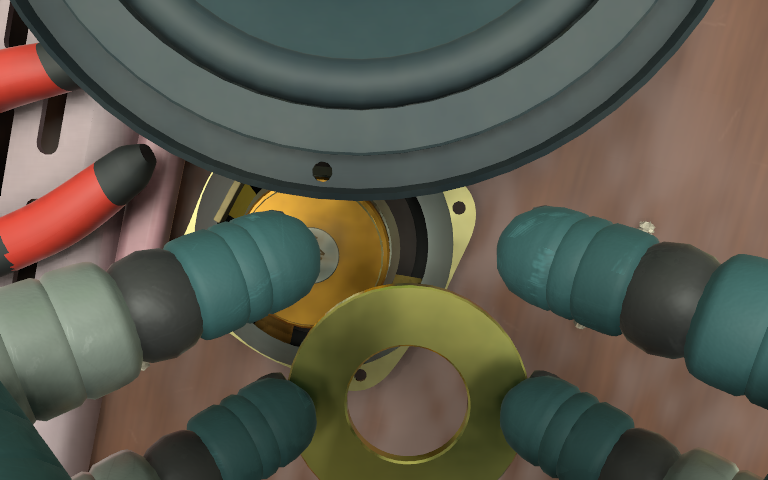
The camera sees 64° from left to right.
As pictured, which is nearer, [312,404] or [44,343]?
[44,343]

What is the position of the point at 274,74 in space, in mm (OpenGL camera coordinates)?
(-21, 31, -116)

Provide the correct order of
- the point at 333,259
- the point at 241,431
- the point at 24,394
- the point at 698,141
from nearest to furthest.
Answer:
the point at 24,394, the point at 241,431, the point at 333,259, the point at 698,141

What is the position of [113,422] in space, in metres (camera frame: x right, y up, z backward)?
(-0.087, -0.059, -0.197)

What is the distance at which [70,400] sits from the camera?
0.076 m

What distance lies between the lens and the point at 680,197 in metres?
0.183

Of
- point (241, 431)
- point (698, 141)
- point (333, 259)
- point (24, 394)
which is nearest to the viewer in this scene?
point (24, 394)

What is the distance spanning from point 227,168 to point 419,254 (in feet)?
0.265

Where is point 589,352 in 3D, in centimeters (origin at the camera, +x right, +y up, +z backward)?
(6.4, -3.5, -19.0)

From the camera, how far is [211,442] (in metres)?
0.104

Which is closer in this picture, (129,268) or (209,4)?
(129,268)

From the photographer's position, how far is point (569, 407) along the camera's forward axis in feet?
0.353

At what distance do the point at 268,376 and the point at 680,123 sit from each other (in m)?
0.140

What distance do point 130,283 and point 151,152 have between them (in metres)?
0.093

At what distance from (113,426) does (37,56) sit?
0.115m

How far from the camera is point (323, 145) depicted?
11.7 centimetres

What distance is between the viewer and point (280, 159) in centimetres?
12.1

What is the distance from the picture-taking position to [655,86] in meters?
0.179

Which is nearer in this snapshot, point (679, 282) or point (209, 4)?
point (679, 282)

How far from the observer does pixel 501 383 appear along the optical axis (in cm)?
12.3

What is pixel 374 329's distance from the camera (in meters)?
0.122

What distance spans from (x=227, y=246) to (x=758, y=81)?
0.551ft
